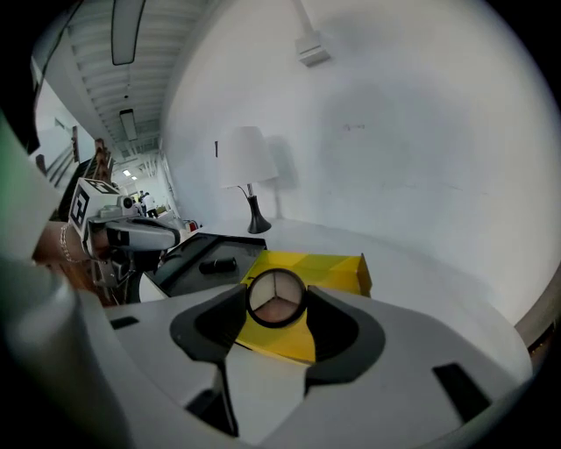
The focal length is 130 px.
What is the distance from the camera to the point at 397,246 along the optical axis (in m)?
0.302

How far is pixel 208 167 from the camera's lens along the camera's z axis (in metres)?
0.921

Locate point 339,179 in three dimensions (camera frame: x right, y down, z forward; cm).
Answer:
(18.6, -12.3, 37.5)

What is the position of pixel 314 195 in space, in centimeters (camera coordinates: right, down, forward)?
(12.5, -8.6, 45.4)

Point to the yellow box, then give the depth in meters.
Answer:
[330,268], 0.273 meters

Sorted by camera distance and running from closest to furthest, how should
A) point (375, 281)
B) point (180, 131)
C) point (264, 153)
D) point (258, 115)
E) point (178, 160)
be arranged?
point (375, 281) < point (264, 153) < point (258, 115) < point (180, 131) < point (178, 160)

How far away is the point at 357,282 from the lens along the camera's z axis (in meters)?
0.233

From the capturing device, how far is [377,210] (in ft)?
1.087

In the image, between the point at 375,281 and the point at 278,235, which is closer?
the point at 375,281

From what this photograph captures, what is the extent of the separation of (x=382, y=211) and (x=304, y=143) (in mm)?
322

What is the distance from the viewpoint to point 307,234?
0.441 m

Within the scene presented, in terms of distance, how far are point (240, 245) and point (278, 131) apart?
41.8 cm

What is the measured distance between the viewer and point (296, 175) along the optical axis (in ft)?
1.537

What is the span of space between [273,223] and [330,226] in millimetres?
238

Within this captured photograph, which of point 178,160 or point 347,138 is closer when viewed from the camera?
point 347,138

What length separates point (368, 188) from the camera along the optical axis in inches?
12.92

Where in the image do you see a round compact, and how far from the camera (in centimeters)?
[275, 296], 9.7 centimeters

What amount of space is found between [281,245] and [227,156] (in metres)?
0.318

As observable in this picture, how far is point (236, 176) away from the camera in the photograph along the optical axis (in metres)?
0.361
